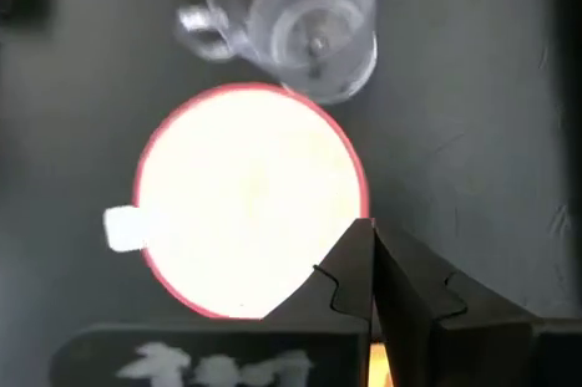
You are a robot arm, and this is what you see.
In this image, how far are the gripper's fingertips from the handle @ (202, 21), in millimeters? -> 128 millimeters
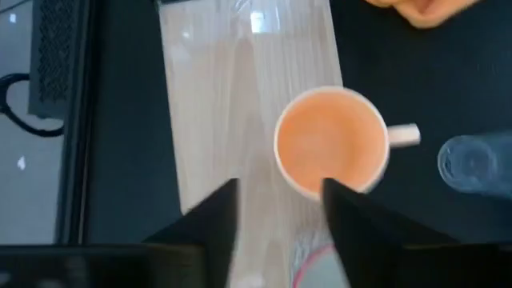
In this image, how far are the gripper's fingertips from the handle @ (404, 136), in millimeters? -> 267 millimeters
